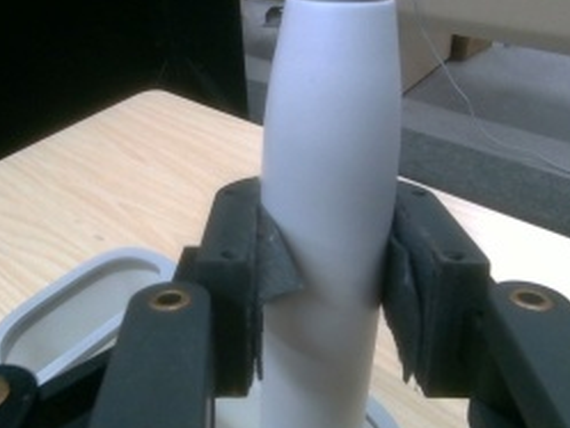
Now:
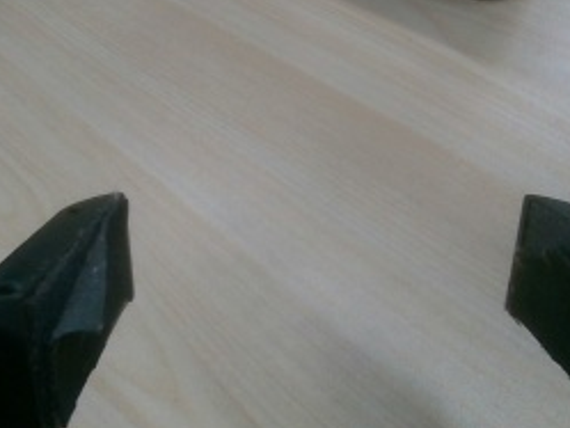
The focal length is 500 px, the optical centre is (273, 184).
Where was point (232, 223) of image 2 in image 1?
out of view
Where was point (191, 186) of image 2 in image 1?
out of view
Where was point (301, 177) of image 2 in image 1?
out of view
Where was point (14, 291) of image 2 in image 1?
on the gripper
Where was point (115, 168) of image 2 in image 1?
out of view
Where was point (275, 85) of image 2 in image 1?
out of view
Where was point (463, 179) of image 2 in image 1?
out of view
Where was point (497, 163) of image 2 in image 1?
out of view
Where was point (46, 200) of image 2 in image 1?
out of view
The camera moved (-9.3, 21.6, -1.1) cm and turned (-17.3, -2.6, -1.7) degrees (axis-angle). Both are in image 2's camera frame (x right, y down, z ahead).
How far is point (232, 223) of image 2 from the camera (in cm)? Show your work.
In image 1: out of view, so can't triangulate
Depth ≈ 17.9 cm
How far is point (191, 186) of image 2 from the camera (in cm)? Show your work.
In image 1: out of view, so can't triangulate
Depth ≈ 19.0 cm
